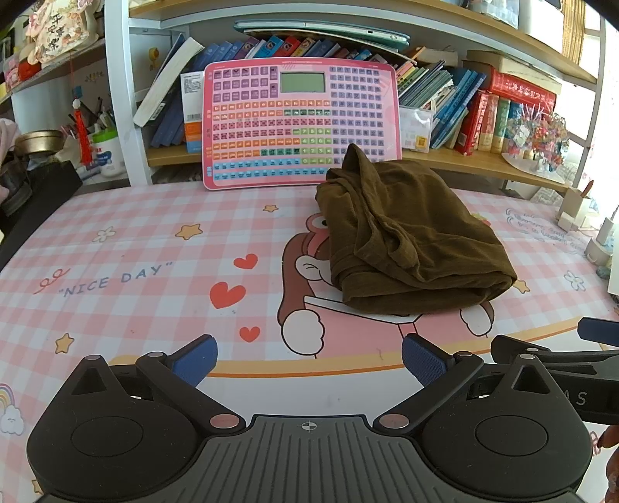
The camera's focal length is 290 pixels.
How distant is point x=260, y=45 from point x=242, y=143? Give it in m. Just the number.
0.191
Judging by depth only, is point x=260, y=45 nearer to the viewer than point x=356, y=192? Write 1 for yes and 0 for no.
0
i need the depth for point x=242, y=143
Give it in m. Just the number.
0.402
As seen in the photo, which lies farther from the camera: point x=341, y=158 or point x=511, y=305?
point x=341, y=158
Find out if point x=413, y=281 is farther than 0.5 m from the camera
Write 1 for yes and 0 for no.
0
